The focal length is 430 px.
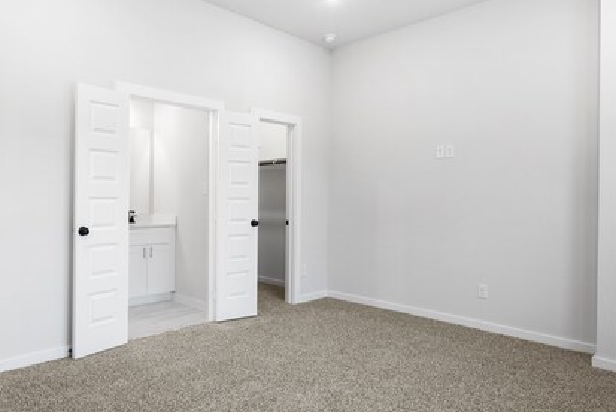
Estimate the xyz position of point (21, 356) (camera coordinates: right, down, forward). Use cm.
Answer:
(-197, 103, 276)

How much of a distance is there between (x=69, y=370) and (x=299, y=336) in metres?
1.80

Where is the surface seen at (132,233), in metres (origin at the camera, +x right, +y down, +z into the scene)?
(-1.90, 0.30, 4.45)

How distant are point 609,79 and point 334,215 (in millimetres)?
2778

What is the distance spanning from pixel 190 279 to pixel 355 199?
2081 mm

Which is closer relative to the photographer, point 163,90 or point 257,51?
point 163,90

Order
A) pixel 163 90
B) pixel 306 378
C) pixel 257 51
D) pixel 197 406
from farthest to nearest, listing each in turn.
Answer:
pixel 257 51 > pixel 163 90 > pixel 306 378 > pixel 197 406

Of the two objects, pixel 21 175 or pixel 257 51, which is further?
pixel 257 51

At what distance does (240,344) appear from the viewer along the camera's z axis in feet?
11.4

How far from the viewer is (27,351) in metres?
2.80

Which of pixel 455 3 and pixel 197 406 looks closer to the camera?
pixel 197 406

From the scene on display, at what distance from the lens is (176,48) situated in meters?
3.72

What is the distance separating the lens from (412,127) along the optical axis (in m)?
4.66

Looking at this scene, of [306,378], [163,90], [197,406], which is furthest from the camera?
[163,90]

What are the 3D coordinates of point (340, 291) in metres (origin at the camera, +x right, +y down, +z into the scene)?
(0.35, 1.00, 5.18)

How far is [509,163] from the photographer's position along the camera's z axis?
408 centimetres

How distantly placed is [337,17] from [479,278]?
2832 millimetres

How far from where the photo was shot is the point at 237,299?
4186 mm

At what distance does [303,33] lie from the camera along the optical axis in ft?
15.6

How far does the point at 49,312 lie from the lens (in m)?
2.91

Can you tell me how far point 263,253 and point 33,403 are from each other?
160 inches

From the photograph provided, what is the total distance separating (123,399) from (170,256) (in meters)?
2.54

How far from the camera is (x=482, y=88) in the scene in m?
4.22
